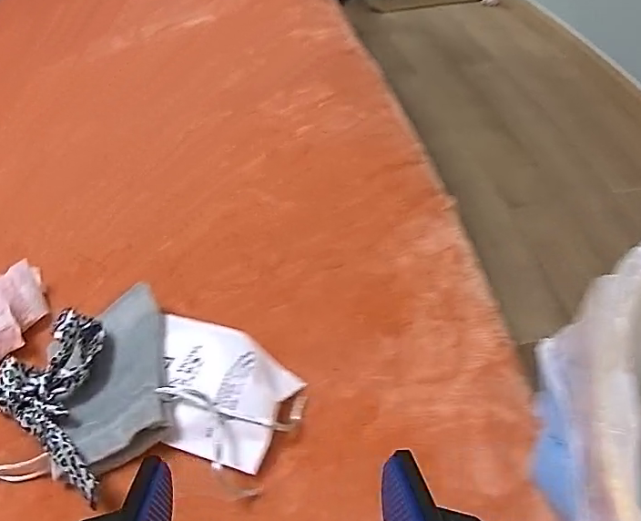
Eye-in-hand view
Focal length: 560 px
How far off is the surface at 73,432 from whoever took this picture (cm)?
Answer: Close to 24cm.
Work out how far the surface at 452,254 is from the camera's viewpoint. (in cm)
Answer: It's 32cm away.
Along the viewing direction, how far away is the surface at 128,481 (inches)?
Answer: Roughly 9in from the viewpoint.
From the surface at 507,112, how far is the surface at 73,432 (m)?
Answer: Looks like 1.24m.
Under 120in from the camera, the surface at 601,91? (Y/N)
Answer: Y
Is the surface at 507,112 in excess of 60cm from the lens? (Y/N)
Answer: Y
